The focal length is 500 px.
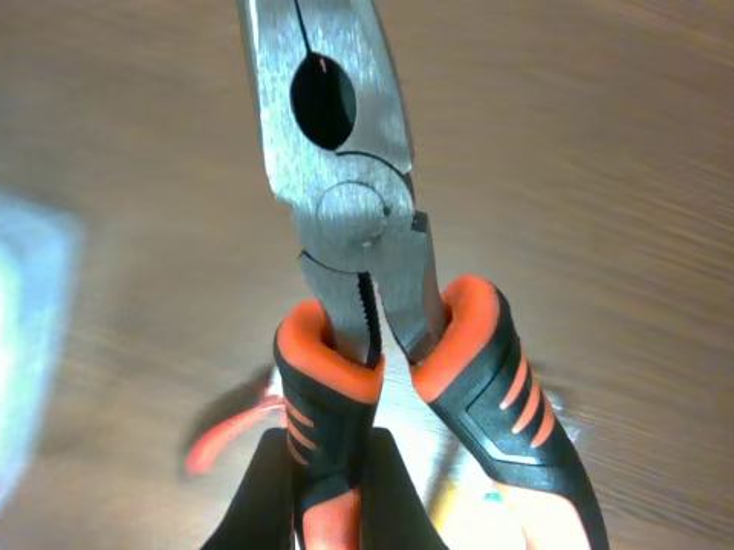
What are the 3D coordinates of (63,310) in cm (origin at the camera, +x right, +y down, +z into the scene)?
(-16.9, 2.0, 26.0)

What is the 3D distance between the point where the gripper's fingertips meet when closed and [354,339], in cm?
3.4

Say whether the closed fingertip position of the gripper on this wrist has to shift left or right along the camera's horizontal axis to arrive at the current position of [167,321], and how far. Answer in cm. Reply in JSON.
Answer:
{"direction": "left", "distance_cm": 10.3}

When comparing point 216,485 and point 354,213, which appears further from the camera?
point 216,485

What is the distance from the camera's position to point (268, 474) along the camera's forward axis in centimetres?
7.2

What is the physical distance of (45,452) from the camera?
0.28m

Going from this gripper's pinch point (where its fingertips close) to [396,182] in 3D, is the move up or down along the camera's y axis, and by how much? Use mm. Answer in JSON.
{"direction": "up", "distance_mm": 46}

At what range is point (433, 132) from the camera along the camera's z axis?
26.2cm

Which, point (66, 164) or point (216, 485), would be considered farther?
point (216, 485)

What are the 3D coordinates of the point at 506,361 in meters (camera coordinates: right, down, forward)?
(0.021, 0.013, 0.076)

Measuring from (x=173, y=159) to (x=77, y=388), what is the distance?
0.15m

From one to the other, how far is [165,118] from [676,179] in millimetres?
277

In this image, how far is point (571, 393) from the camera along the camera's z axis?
1.052 feet

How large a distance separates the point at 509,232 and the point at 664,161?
0.09 metres

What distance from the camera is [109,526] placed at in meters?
0.30

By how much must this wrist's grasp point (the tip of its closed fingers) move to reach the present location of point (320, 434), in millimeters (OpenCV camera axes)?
(2, -10, -19)

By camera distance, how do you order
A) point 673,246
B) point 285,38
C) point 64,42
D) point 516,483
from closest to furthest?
point 285,38 → point 516,483 → point 64,42 → point 673,246

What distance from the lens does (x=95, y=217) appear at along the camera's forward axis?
24.8 cm

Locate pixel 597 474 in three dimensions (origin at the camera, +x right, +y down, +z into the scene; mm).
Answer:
(151, 132, 342)

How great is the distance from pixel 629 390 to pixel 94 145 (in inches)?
13.50

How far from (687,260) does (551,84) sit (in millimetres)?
134

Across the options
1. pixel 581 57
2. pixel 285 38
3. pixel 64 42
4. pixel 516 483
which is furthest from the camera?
pixel 581 57

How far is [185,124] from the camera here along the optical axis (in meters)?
0.24

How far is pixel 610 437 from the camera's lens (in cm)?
33.5

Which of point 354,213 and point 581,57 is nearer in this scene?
point 354,213

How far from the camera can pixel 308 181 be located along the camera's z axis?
0.07m

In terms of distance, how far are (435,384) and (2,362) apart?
0.29m
